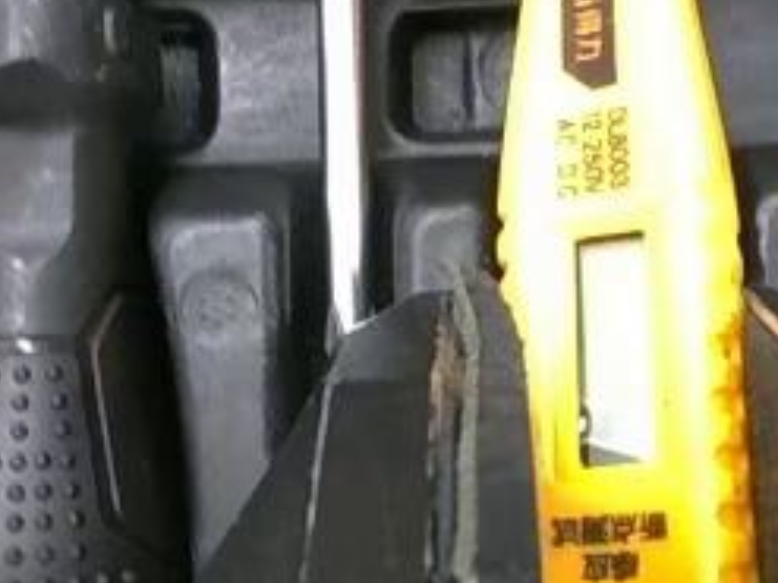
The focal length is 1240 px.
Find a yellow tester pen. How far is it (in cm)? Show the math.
Location: (587, 11)
Edges: (505, 295), (741, 278)
Size in the image = √((741 - 505)² + (295 - 278)²) = 237 px
Real size ≈ 1.9 cm
Distance from the camera = focal length · real size / size in the image = 1240 · 1.9 / 237 = 9.9 cm
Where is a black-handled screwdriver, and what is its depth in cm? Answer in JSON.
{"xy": [11, 518], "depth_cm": 10.2}
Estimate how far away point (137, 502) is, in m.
0.10
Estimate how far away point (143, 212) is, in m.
0.12
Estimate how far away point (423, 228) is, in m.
0.11
